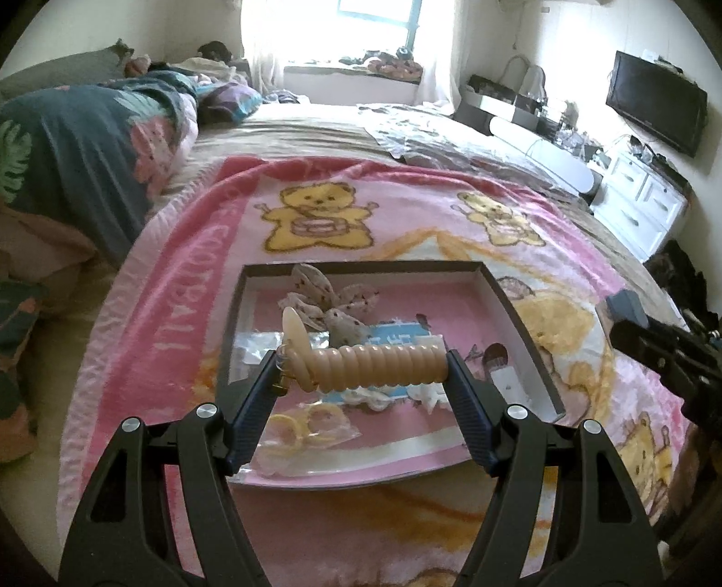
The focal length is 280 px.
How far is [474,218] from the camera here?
0.510m

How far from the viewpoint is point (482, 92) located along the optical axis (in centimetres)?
205.2

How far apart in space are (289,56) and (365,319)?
2809 millimetres

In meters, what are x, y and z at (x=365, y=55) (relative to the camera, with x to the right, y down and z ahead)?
(0.044, -2.280, 1.987)

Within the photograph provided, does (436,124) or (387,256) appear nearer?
(387,256)

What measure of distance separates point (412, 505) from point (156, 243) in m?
0.431

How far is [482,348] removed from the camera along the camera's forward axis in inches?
11.39

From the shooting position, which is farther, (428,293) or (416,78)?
(416,78)

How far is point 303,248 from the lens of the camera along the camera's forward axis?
1.234 feet

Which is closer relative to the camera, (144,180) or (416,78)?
(144,180)

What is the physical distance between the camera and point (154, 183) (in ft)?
1.027

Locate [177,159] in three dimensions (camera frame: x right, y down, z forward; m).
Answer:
(-0.402, -0.290, 0.468)

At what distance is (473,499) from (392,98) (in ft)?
9.606

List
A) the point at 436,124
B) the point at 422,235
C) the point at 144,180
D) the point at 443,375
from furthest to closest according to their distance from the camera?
the point at 436,124 > the point at 422,235 > the point at 144,180 > the point at 443,375

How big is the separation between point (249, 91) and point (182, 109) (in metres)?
0.943

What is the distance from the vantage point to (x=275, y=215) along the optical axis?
0.426 metres

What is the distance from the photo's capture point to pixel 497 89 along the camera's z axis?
6.631ft

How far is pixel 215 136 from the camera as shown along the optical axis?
2.494ft

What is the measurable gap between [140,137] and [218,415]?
421 mm

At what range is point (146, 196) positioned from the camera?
0.304 meters

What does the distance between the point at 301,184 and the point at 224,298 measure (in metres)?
0.308

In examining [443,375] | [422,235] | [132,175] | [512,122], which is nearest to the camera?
[443,375]

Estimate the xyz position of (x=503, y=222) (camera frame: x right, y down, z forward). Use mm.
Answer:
(301, -147, 525)
